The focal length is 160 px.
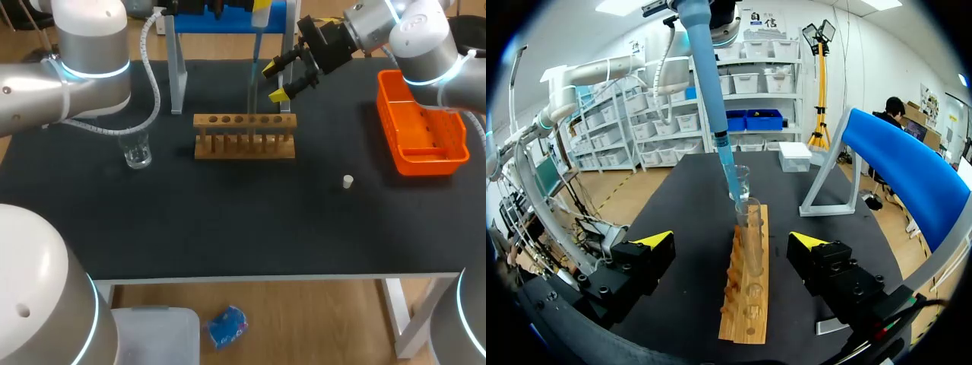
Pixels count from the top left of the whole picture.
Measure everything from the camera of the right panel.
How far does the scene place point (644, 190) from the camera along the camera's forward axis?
1.895 m

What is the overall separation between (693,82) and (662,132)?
0.832m

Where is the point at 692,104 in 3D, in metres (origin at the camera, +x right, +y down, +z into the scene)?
(-0.590, -1.073, 2.142)

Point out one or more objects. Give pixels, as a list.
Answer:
- tube (752,232)

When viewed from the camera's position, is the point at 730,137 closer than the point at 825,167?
No

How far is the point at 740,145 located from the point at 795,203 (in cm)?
164.9

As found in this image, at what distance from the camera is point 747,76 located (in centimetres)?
146.9

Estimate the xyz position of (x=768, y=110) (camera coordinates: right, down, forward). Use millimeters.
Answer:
(508, -958, 2096)

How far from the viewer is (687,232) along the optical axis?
1.186 ft

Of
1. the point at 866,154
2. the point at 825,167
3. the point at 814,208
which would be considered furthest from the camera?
the point at 814,208

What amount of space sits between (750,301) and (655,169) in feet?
8.411

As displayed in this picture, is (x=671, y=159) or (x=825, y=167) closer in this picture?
(x=825, y=167)

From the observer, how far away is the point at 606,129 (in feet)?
7.808

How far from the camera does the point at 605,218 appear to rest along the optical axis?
146.2 centimetres

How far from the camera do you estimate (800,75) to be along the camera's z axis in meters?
1.578

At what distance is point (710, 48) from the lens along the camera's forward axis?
2.37 inches

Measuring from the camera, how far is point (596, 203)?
1691mm

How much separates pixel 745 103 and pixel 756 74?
0.690 metres
